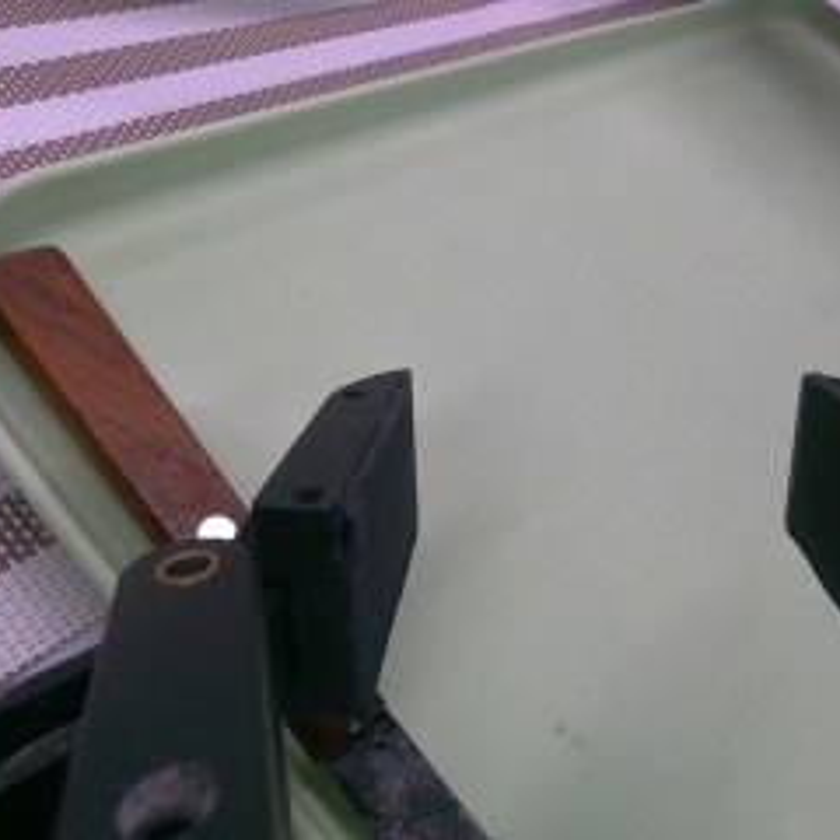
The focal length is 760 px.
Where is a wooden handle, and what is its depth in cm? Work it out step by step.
Location: (26, 288)
Opposite edges: (68, 423), (141, 369)
Size in pixels = √((141 - 68)² + (423 - 369)²) = 91 px
Physical size ≈ 1.4 cm
Distance from the camera = focal length × physical size / size in pixels = 760 × 1.4 / 91 = 11.7 cm
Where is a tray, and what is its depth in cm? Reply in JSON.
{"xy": [638, 218], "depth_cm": 22.4}
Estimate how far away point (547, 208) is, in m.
0.21
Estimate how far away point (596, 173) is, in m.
0.23
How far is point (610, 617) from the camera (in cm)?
15.3
